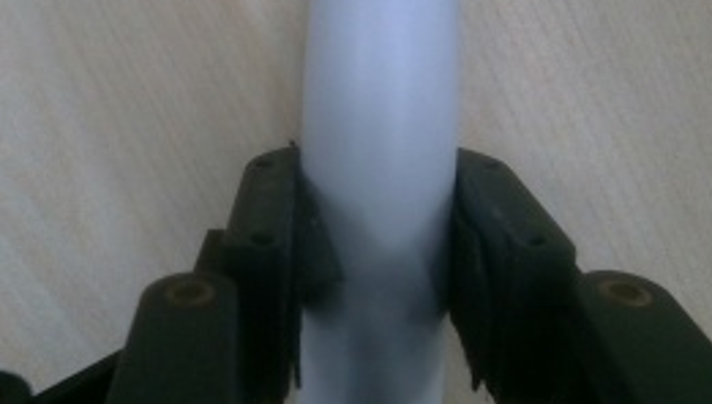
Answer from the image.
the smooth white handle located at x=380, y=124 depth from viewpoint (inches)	3.2
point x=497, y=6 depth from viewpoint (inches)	4.2
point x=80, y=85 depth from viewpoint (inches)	4.2
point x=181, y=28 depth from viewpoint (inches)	4.1
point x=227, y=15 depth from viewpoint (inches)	4.1
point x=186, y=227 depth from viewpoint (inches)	4.5
